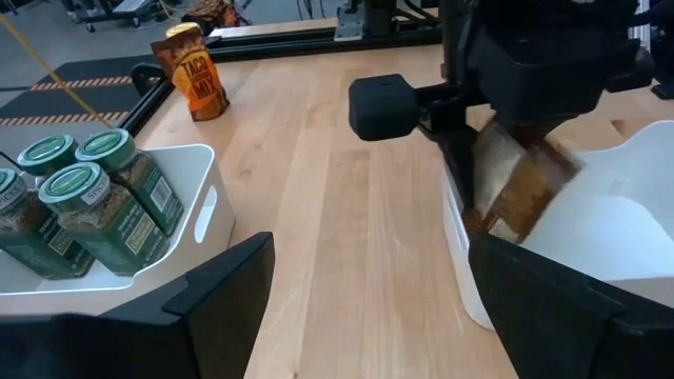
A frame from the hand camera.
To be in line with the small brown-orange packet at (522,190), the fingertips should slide 10 cm right.
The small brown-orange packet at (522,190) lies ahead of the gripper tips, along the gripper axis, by 10 cm.
